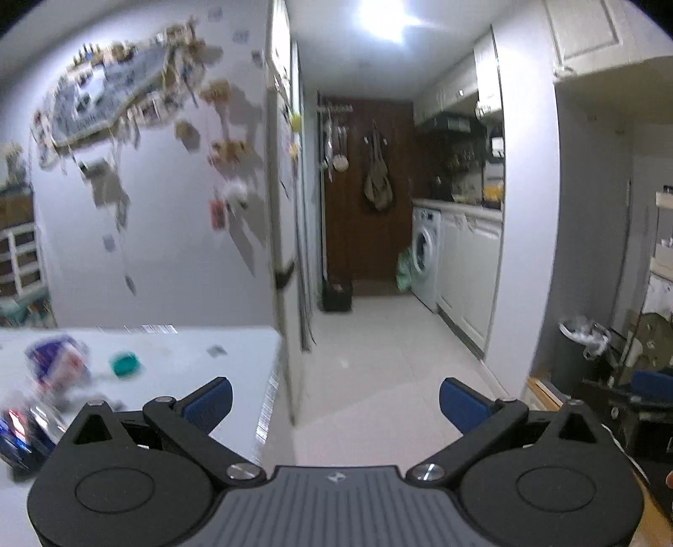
Q: Locate the white table with one point. It may not be in the frame, in which case answer none.
A: (x=177, y=358)
Q: camera to the spot at pixel (x=383, y=283) distance pls
Report lengths in cm. Answer in a sentence.
A: I'd estimate 324 cm.
Q: Depth-wise, the spot at pixel (x=457, y=302) or the spot at pixel (x=417, y=142): which comes first? Answer in a sentence.
A: The spot at pixel (x=457, y=302) is in front.
Q: distance camera the brown door
Report lengths in cm. Tell me briefly. It may not be in the frame, in which case answer none.
A: 292 cm.
Q: How far is the pale floor at (x=379, y=358) from where the picture was taken? Report lengths in cm. Tell me briefly. It may not be in the frame, in which case answer none.
A: About 192 cm from the camera.
Q: How much deeper does the washing machine at (x=425, y=256) sit in the image than the spot at pixel (x=492, y=207)? Report lengths in cm. Tell me briefly. It may not be in the frame, in which case answer none.
A: 104 cm farther.
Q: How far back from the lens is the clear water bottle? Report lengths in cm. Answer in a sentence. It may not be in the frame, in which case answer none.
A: none
